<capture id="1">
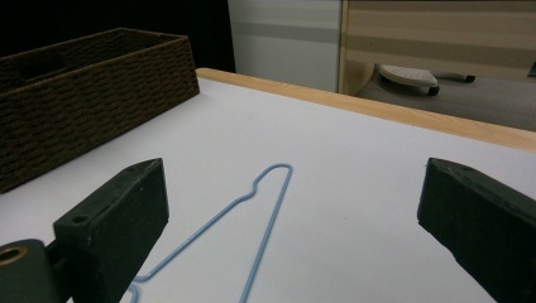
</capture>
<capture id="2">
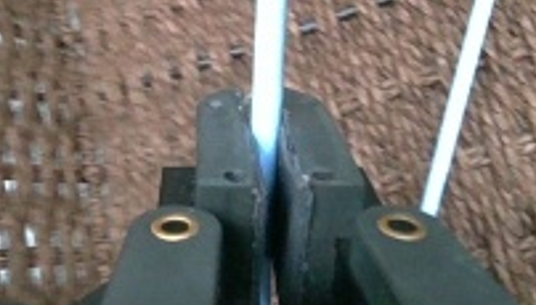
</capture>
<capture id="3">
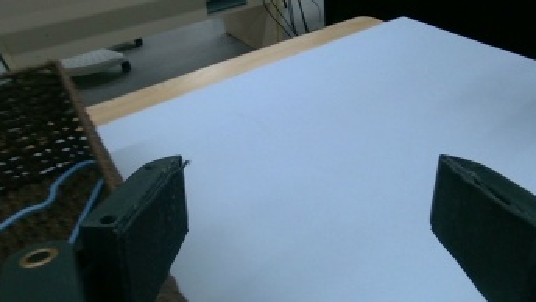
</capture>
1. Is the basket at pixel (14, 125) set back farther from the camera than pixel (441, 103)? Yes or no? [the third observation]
no
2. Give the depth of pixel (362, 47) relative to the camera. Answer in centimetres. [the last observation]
Around 58.3 cm.
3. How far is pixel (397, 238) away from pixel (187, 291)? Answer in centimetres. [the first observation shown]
It comes to 20.3 cm.
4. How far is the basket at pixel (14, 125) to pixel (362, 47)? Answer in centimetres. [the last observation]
It's about 50.4 cm.
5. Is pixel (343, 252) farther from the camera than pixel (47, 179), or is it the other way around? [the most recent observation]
Farther: pixel (47, 179)
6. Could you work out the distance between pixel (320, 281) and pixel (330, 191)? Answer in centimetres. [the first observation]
It comes to 11.2 cm.
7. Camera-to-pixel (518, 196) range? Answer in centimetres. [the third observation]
Somewhere near 7.1 cm.
